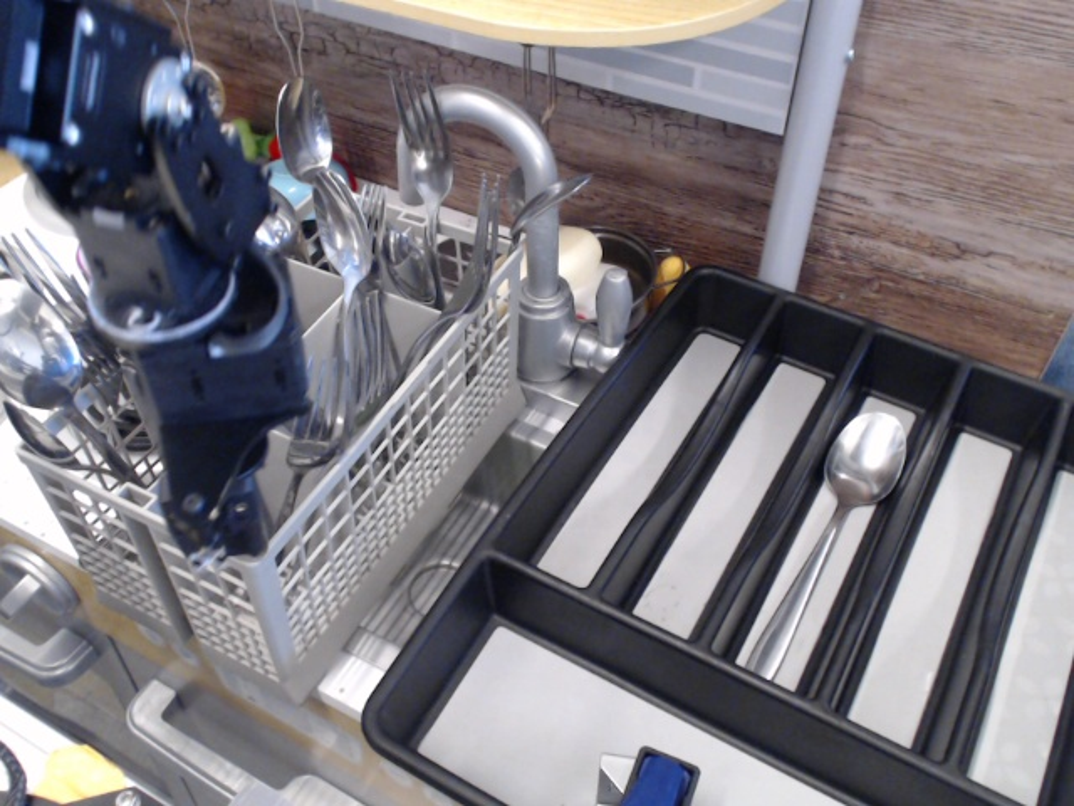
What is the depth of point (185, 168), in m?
0.25
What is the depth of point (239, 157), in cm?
27.4
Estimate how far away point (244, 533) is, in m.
0.35
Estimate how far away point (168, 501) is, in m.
0.32
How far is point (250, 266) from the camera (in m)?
0.30
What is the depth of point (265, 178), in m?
0.29
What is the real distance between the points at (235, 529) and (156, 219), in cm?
12.6
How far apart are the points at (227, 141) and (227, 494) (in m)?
0.11
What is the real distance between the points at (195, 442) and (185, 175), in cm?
9.4
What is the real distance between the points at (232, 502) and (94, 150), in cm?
13.5
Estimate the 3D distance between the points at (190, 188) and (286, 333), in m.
0.06
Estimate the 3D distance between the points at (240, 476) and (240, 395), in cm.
2.7
